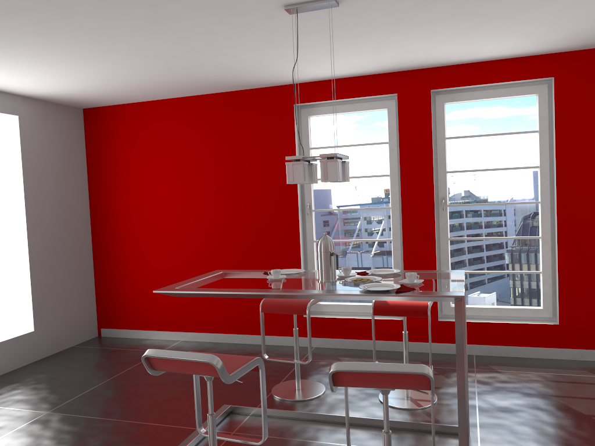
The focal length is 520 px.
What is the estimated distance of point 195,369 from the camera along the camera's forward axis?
2.25 metres

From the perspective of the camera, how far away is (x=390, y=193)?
16.1ft

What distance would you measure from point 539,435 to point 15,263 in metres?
4.76

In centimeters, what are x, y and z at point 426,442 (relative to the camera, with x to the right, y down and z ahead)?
(77, 131, 308)

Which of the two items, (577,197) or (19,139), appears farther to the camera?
(19,139)

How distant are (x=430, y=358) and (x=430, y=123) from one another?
218 cm

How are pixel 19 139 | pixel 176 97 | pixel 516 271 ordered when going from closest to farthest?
pixel 516 271 → pixel 19 139 → pixel 176 97

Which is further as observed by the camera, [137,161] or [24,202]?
[137,161]

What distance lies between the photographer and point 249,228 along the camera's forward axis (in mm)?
5266

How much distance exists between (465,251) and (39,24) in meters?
3.80

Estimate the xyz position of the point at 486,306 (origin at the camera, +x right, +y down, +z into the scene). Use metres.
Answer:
(1.73, 0.76, 4.72)

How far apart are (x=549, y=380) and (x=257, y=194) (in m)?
3.05

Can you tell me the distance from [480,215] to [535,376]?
143cm

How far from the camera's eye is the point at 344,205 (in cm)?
507

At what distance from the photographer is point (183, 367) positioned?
2268mm

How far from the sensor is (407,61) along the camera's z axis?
4.38 metres

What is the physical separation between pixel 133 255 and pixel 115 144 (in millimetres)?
1252

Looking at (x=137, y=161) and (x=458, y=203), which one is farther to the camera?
(x=137, y=161)

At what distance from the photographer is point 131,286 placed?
576 cm

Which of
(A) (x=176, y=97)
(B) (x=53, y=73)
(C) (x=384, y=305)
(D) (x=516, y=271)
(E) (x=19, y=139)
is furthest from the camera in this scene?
(A) (x=176, y=97)

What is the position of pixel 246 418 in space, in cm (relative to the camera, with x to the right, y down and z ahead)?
(-35, 134, 352)

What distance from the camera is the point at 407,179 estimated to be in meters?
4.75

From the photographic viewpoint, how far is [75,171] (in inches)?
223
